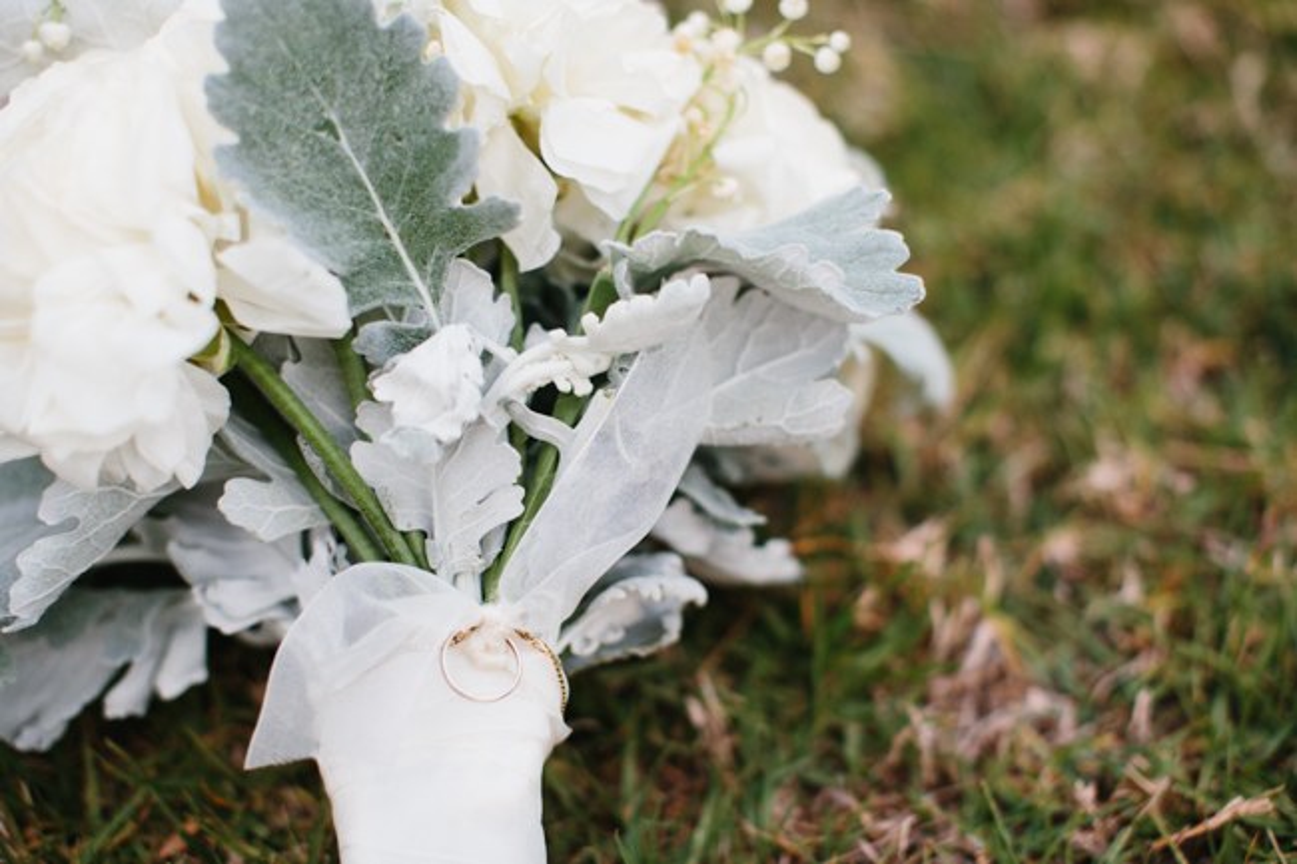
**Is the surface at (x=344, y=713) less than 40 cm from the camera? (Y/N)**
N

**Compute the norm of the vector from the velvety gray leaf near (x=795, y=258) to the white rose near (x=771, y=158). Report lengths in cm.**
~5.9 cm

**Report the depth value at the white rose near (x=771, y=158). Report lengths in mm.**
~533 mm

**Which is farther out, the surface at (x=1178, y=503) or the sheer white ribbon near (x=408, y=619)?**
the surface at (x=1178, y=503)

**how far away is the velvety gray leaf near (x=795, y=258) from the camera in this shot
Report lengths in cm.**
~48.2 cm

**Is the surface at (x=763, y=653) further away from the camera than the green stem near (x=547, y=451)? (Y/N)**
Y

